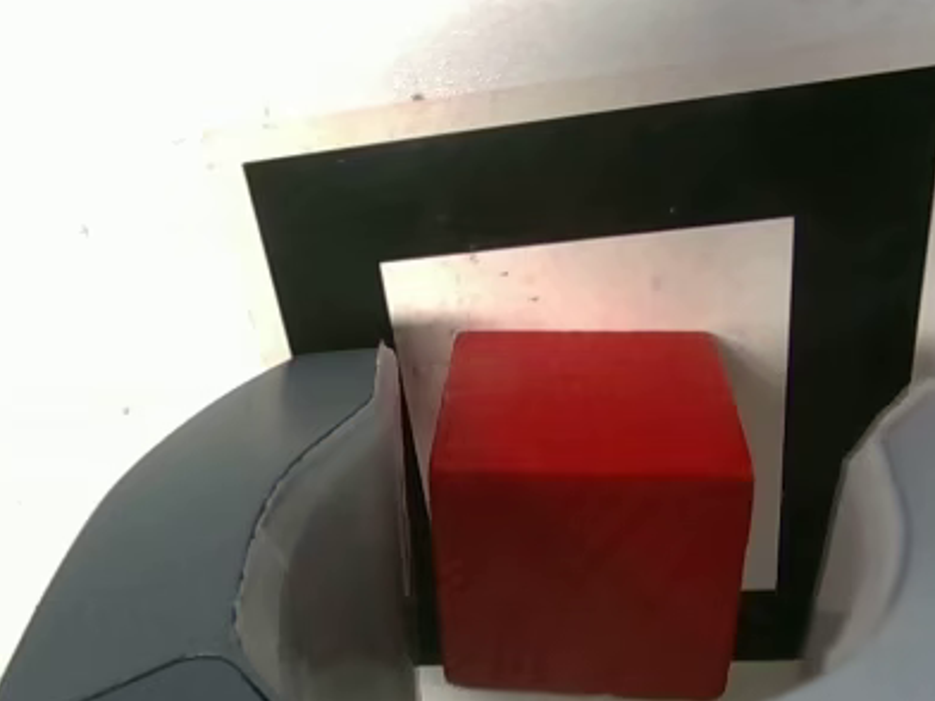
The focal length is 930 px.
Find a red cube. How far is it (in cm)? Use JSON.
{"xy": [592, 478], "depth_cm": 11.6}
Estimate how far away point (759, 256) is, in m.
0.137
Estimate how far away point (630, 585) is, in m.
0.121
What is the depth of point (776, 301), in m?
0.140
